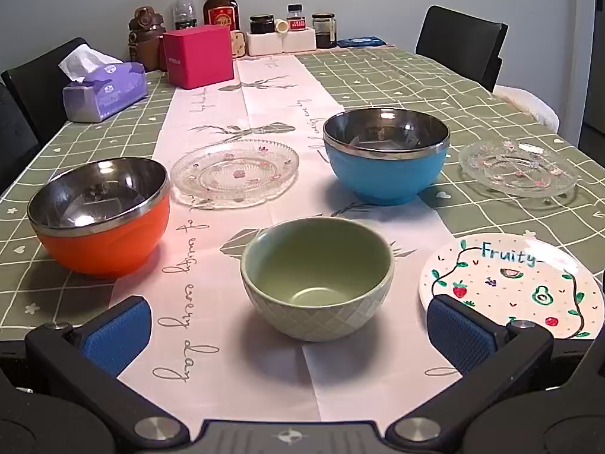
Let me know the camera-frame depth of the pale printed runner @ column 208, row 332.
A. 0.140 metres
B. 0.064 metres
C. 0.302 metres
C

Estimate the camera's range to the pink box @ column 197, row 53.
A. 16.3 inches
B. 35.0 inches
B

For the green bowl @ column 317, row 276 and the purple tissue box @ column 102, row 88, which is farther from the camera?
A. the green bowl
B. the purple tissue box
B

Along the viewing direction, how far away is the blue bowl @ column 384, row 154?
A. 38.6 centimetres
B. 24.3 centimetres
A

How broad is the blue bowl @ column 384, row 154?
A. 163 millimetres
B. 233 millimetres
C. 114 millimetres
C

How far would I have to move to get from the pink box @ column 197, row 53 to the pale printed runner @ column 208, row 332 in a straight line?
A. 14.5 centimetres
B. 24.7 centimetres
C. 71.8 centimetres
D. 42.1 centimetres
C

